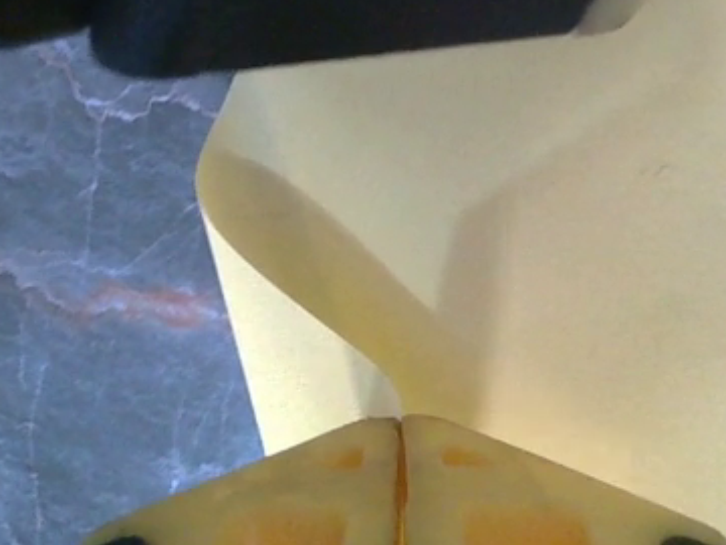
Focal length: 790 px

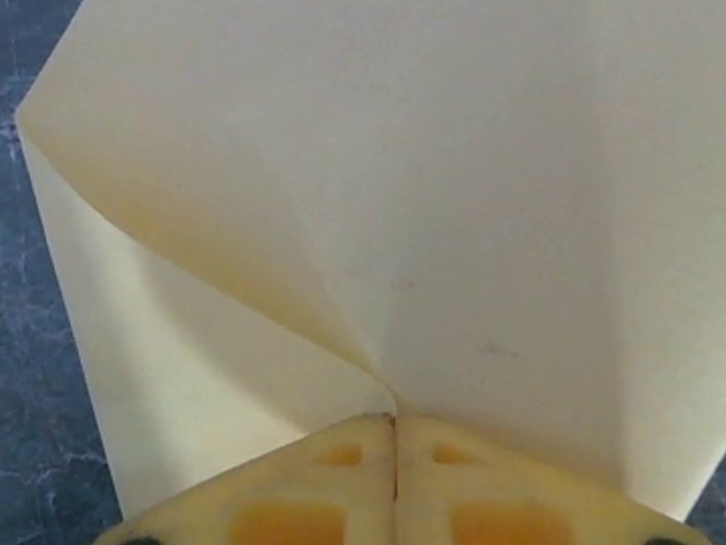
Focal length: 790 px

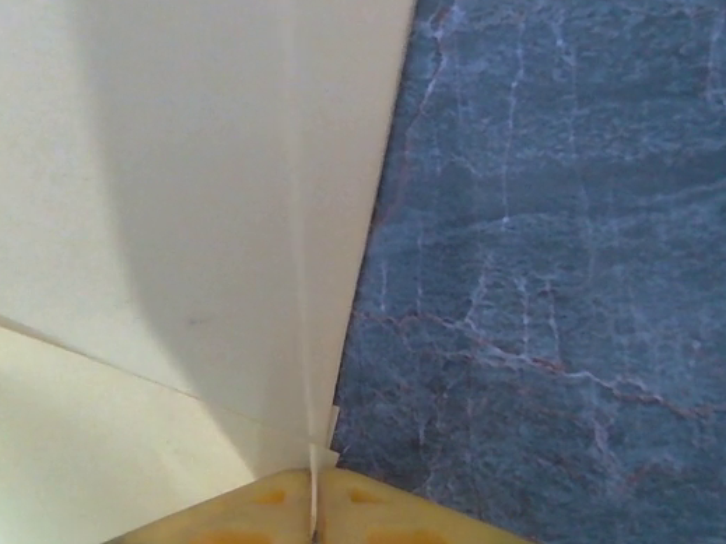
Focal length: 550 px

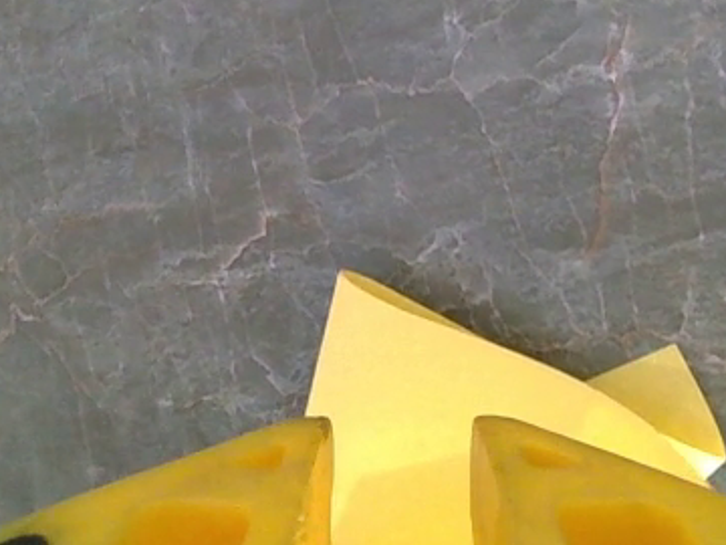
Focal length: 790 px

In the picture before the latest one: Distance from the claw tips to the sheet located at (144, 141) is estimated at 0.069 m.
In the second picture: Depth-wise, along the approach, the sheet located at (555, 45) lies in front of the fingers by 0.014 m.
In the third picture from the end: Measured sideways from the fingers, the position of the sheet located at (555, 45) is 0.016 m right.
